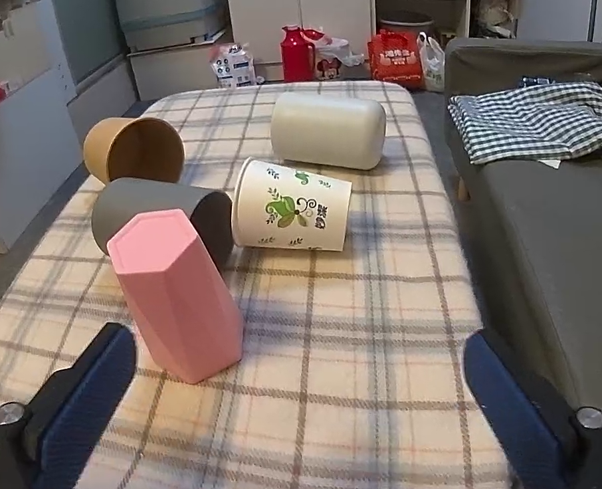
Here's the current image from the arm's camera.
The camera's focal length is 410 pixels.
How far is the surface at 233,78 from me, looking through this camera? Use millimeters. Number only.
1839
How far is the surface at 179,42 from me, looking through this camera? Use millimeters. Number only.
1794
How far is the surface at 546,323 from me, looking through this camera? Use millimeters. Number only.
488
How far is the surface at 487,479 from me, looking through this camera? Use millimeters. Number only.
178
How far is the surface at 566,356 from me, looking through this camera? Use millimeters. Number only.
437
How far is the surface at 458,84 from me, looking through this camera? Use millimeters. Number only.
987
